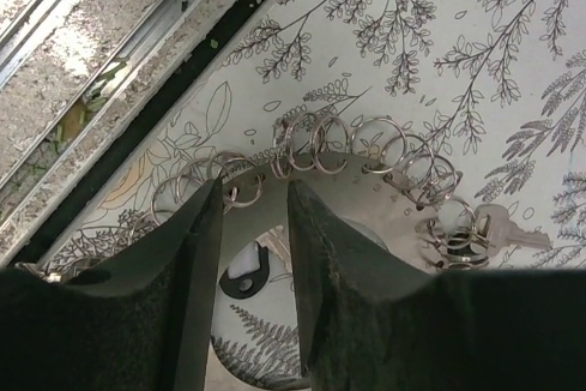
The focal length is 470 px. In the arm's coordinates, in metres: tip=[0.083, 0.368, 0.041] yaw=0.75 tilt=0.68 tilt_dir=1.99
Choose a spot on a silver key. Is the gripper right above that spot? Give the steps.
Silver key: pixel (502, 233)
Going straight down, the gripper lands at: (234, 158)
Offset right in the picture ≈ 0.131 m
Offset up in the picture ≈ -0.048 m
Picture right, in the arm's axes = (cos(yaw), sin(yaw)) = (cos(0.75), sin(0.75)) = (0.732, 0.682)
Picture up, in the arm's axes = (-sin(yaw), cos(yaw)) = (-0.682, 0.732)
Move = offset right * picture right + offset up * picture up = 0.131 * (0.732, 0.682) + (-0.048) * (-0.682, 0.732) = (0.129, 0.054) m
New position = tip + move = (0.083, 0.368) + (0.129, 0.054) = (0.212, 0.422) m
Distance to move = sqrt(0.129^2 + 0.054^2) = 0.140 m
Lined up (within 0.02 m)? 0.140 >= 0.02, so no
